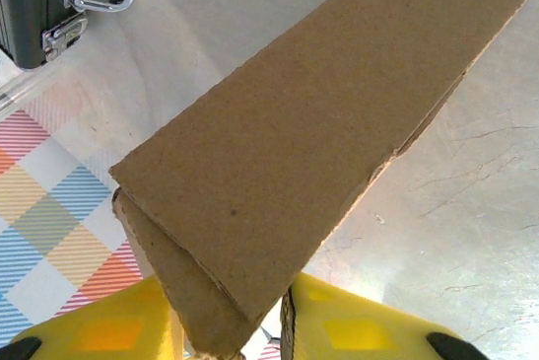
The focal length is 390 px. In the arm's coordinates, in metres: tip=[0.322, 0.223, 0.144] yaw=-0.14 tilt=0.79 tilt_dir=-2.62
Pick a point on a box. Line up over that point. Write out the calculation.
Box: at (309, 127)
Spot straight below the gripper: (435, 29)
Error right in the picture ≈ -0.004 m
Error up in the picture ≈ 0.025 m (as if seen from straight overhead; perspective puts the point's pixel below the landing spot)
Picture right, in the arm's axes = (cos(yaw), sin(yaw)) = (cos(-0.14), sin(-0.14)) = (0.990, -0.140)
Picture up, in the arm's axes = (-sin(yaw), cos(yaw)) = (0.140, 0.990)
Move = error right × picture right + error up × picture up = -0.004 × (0.990, -0.140) + 0.025 × (0.140, 0.990) = (0.000, 0.025) m
Goal = tip + move = (0.322, 0.223) + (0.000, 0.025) = (0.322, 0.248) m
Length of the move = √(0.000² + 0.025²) = 0.025 m
Lined up before moving (within 0.02 m)? 0.025 ≥ 0.02, so no
